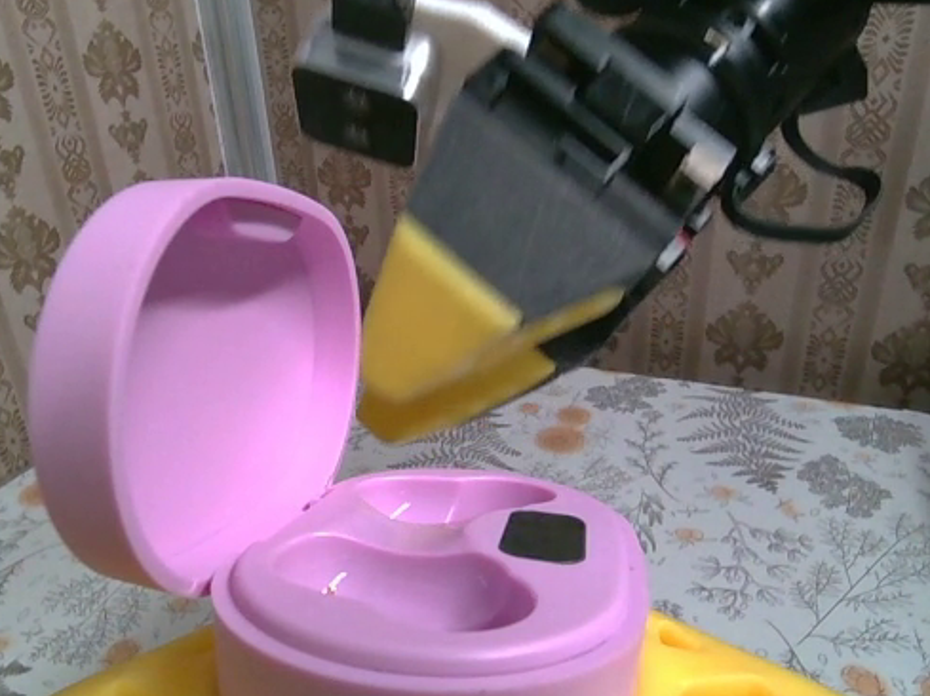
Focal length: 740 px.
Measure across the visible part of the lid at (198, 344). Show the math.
Real size ~ 3.9 cm
Endpoints: (167, 590), (219, 179)
Apparent size = sqrt((219 - 167)**2 + (590 - 179)**2) = 414 px
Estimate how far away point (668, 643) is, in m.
0.078
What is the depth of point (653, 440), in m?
0.589
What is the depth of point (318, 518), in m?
0.081
